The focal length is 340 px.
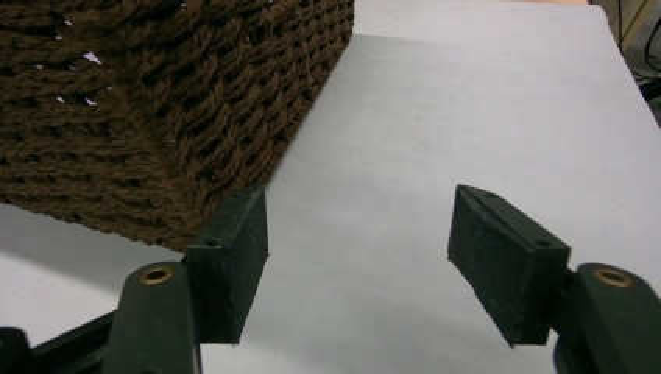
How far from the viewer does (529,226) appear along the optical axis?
0.244 feet

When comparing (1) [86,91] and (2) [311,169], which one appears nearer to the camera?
(1) [86,91]

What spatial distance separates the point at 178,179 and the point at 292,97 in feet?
0.326

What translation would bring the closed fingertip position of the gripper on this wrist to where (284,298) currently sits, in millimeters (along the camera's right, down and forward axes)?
(-28, 40, 29)

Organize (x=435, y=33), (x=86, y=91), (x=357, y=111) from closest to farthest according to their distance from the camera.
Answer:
1. (x=86, y=91)
2. (x=357, y=111)
3. (x=435, y=33)

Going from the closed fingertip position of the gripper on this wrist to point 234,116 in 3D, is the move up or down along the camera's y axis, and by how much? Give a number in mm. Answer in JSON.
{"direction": "up", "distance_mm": 37}

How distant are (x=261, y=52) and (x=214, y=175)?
0.205 feet

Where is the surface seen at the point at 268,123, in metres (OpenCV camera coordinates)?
(-0.032, -0.033, 0.180)

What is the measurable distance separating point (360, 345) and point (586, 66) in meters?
0.264

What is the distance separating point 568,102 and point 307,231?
0.634 feet

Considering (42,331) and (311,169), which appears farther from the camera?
(311,169)

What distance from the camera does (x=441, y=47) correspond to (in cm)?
28.2

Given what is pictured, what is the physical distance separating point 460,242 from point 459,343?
0.053m

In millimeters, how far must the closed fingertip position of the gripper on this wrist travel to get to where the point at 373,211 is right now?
59

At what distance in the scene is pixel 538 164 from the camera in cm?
18.5

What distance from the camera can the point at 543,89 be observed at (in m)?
0.233

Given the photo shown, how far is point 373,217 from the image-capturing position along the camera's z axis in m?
0.168

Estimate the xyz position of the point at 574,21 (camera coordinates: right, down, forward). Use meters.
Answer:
(0.220, -0.149, 0.303)

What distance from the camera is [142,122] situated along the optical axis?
101 mm

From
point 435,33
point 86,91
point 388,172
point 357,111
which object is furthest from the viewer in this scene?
point 435,33

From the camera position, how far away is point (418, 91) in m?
0.240

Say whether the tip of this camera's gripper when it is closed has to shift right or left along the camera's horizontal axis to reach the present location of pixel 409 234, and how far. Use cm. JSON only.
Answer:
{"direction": "right", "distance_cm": 2.8}

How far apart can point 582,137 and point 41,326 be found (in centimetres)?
28.8

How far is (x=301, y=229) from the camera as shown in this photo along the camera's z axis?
16.5cm

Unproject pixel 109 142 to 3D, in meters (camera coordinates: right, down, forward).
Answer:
(-0.075, -0.015, 0.115)

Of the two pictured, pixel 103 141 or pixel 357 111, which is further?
pixel 357 111

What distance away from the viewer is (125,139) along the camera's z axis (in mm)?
111
